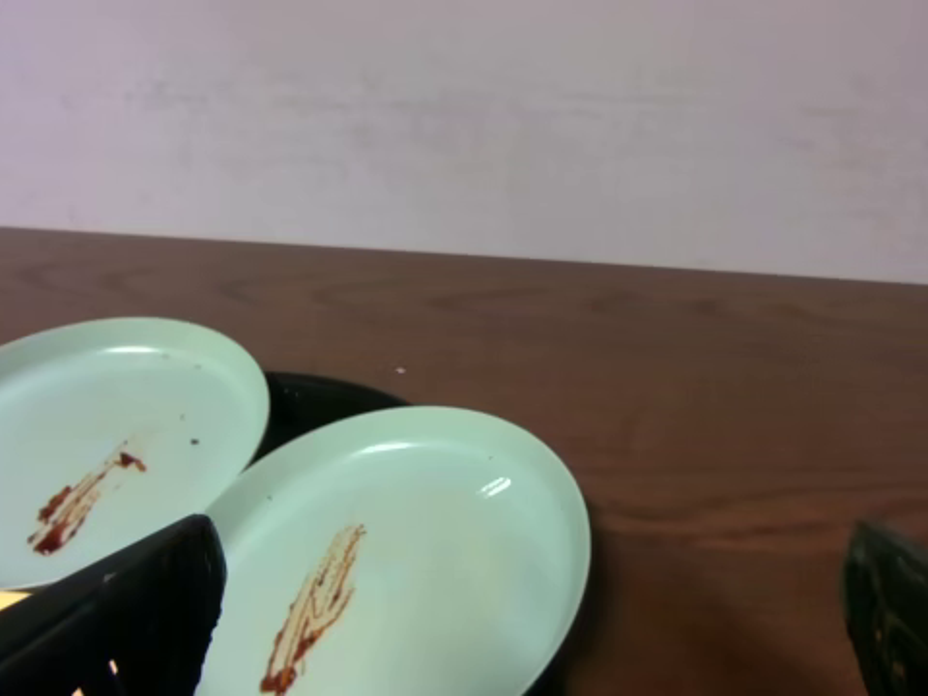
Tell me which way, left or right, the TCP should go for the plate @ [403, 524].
left
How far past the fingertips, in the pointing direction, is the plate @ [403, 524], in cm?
16.5 cm
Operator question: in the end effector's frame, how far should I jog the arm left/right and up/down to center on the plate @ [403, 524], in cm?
left 5.9 cm, then down 13.1 cm
